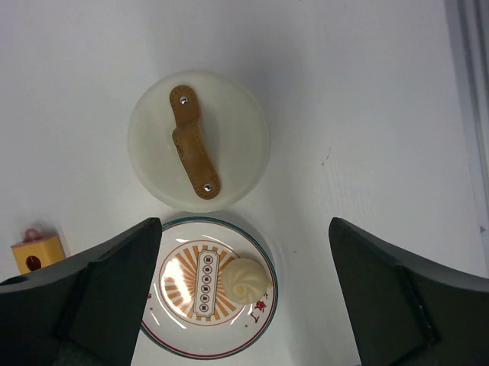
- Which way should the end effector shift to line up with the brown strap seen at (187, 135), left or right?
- That's left.
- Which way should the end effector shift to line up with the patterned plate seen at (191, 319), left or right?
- That's left.
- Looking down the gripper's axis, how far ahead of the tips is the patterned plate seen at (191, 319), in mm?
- 43 mm ahead.
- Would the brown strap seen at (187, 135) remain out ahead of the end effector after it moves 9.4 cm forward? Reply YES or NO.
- NO.
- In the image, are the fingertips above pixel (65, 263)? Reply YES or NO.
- YES.
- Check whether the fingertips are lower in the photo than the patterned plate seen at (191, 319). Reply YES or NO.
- NO.
